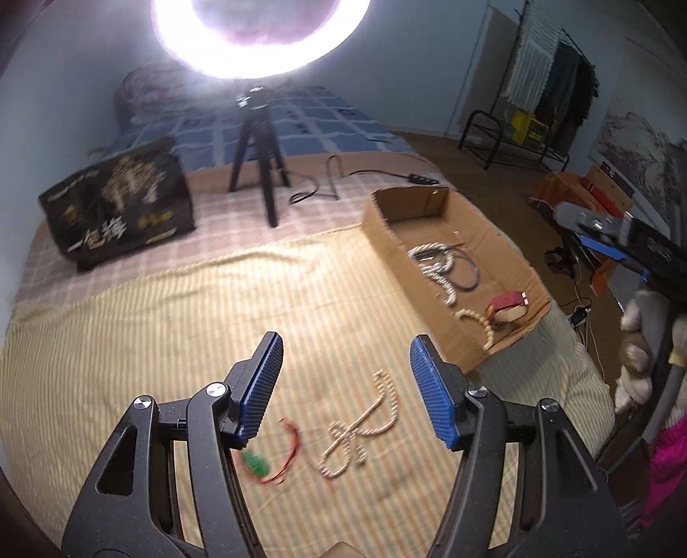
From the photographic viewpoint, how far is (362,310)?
0.998 ft

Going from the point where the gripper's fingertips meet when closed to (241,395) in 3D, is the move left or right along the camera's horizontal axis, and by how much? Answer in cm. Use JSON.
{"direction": "left", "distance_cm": 3.2}

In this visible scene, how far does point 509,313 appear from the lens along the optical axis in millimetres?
298

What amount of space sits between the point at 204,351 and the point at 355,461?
7.29 inches

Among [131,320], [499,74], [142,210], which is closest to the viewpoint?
[131,320]

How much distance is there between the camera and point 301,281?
319 millimetres

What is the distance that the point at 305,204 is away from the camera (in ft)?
1.40

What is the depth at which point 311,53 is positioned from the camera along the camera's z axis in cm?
25.5

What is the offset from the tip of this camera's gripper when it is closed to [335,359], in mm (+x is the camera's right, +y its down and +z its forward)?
(-9, 55, 130)

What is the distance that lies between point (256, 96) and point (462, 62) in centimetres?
203.3

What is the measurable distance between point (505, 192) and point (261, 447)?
179.3cm

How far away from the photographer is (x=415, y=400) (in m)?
0.24

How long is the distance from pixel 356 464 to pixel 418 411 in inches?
3.27

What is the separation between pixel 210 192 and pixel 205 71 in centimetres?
23.6

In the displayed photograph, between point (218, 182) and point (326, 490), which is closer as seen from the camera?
point (326, 490)

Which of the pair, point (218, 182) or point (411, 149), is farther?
point (411, 149)

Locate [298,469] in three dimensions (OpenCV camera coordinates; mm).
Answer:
(-41, 175, 183)

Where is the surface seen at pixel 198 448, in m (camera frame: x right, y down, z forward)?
(-0.037, 0.045, 0.048)

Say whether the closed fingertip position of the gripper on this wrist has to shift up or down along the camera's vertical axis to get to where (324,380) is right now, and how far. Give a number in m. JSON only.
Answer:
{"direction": "down", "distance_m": 0.073}

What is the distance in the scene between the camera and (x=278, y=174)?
482 mm

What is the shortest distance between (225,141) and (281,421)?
0.69 meters

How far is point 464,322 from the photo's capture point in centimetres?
30.6

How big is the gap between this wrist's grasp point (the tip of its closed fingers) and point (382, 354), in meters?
0.16

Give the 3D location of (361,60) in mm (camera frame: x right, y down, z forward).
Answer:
(106, -1324, 1275)

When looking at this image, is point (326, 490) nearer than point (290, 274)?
Yes

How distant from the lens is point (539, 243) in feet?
3.66

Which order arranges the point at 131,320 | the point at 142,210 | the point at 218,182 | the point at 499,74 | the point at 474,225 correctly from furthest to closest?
the point at 499,74
the point at 218,182
the point at 474,225
the point at 142,210
the point at 131,320
